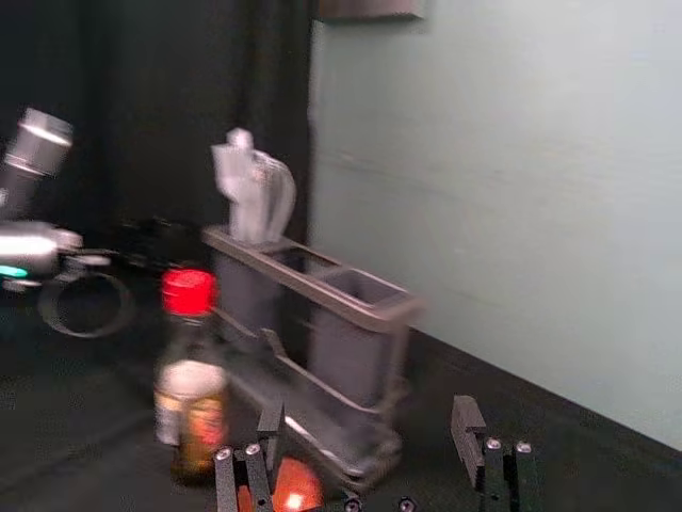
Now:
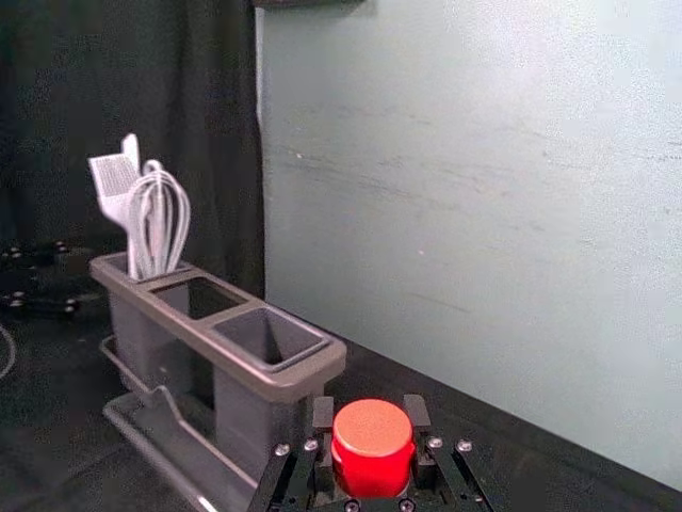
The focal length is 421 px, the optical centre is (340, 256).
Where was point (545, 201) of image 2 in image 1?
[584, 206]
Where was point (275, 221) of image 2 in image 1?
[322, 218]
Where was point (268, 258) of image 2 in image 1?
hidden
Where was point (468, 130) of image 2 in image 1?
[514, 139]
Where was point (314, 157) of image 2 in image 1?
[364, 159]
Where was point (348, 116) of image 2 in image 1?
[400, 123]
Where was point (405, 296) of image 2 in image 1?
[444, 292]
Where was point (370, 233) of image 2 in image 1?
[414, 231]
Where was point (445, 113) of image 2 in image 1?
[493, 122]
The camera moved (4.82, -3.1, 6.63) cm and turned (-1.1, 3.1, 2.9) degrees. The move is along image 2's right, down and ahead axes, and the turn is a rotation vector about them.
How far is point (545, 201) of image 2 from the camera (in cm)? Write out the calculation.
Match in image 1: (584, 206)
Lens distortion: small
Corrected for the turn = (584, 206) rotated by (1.1, -3.1, -2.9) degrees = (552, 188)
Shift in y = 188 − 201 = -13 px
Pixels from centre = 188 − 256 = -68 px
Depth = (focal length × move down − pixels from centre × move ahead) / shift = (421 × (-3.1) − (-68) × 6.63) / (-13) = (-1305.1 − (-450.84)) / (-13) = -854.26 / (-13) = 65.7 cm
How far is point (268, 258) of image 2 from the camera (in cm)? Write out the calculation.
Match in image 1: hidden, so can't triangulate
Depth by eye ≈ 107.6 cm
